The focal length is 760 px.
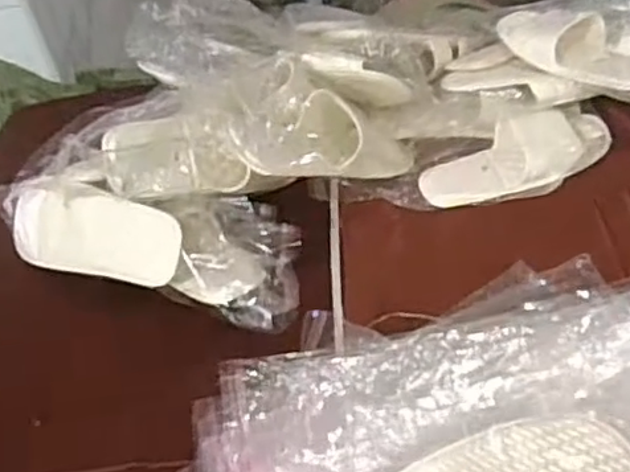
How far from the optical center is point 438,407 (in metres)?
0.61

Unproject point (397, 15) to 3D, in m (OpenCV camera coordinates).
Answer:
(0.202, -0.538, 1.844)

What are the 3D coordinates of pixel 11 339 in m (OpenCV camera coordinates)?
(-0.316, 0.108, 0.816)

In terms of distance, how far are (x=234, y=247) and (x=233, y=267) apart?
0.03 meters

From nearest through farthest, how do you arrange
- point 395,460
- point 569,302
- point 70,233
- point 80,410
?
1. point 395,460
2. point 569,302
3. point 80,410
4. point 70,233

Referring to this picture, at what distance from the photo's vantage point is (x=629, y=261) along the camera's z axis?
2.552ft

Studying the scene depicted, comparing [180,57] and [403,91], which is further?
[403,91]

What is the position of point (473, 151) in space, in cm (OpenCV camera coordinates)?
(19.9, -10.6, 94.3)

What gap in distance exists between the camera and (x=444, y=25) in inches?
70.77

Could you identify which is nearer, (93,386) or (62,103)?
(93,386)

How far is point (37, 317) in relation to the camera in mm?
834

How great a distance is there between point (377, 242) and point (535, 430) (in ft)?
1.15

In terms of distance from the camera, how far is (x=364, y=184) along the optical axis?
91.6cm

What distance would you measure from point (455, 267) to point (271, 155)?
234 millimetres

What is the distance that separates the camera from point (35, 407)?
754 mm

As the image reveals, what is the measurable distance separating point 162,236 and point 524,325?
38.4 centimetres

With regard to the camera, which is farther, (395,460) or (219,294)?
(219,294)

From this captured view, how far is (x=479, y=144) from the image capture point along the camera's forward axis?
94.1cm

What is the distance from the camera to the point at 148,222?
81.5cm

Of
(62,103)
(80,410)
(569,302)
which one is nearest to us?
(569,302)

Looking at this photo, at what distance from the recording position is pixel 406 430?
607mm

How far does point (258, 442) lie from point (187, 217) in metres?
0.32

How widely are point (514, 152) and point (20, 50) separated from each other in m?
1.07
